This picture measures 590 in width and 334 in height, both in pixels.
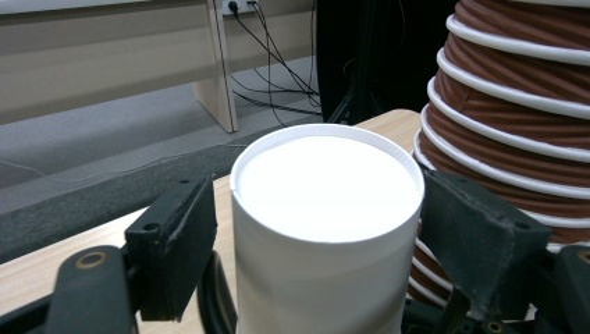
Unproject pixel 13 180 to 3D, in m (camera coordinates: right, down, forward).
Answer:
(-1.275, 0.057, 1.356)

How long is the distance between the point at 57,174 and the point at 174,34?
0.857 meters

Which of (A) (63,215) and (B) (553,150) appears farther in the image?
(A) (63,215)

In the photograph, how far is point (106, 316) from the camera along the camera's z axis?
0.158 feet

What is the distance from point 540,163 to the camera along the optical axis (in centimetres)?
10.1

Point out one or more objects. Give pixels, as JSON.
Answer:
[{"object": "top white cup", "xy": [327, 209]}]

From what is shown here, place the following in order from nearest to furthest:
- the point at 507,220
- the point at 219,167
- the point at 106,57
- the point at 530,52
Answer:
1. the point at 507,220
2. the point at 530,52
3. the point at 106,57
4. the point at 219,167

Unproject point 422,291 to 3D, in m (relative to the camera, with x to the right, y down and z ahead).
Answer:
(0.068, 0.067, 0.162)

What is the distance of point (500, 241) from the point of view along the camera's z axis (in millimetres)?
67

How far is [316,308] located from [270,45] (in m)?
1.484

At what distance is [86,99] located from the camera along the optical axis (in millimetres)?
1212

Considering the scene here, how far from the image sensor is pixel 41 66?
108.4cm

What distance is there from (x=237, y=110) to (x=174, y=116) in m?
0.377

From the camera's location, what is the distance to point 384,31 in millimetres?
1169

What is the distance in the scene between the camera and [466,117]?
11.2 centimetres

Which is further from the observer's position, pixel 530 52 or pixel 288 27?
pixel 288 27

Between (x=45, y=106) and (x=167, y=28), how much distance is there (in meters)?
0.556

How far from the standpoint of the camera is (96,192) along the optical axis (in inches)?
51.30
